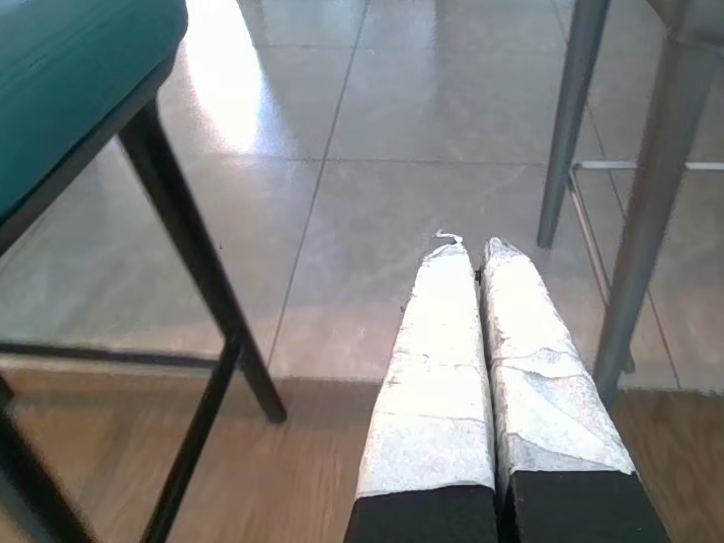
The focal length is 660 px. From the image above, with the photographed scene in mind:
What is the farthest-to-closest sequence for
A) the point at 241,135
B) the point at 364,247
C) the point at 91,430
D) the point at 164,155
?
the point at 241,135, the point at 364,247, the point at 91,430, the point at 164,155

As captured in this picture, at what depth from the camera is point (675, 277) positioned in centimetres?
109.1

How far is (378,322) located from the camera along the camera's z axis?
3.432 ft

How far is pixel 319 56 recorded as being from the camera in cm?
183.6

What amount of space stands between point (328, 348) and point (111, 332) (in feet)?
1.130

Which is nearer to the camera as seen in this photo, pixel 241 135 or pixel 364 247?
pixel 364 247

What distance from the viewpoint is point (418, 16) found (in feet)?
6.675

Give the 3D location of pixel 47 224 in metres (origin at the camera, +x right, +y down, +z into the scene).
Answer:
(-0.587, -0.087, 1.288)

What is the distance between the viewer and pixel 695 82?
22.06 inches

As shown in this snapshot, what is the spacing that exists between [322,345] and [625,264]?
19.21 inches

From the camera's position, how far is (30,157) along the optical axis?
1.213ft

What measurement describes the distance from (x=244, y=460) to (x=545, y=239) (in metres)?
0.634

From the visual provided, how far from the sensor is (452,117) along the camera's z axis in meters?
1.546

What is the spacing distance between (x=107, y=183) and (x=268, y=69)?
1.957ft

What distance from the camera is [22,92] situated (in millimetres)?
356

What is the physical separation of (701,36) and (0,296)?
1.096 m

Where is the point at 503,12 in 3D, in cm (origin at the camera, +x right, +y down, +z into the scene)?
(44.3, -79.9, 203.1)

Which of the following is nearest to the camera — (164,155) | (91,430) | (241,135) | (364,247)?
(164,155)

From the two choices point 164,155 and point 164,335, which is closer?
point 164,155

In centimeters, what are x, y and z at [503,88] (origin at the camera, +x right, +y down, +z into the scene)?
(36.2, -46.1, 165.4)

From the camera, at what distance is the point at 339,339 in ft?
3.358

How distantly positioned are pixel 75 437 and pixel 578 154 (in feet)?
3.594
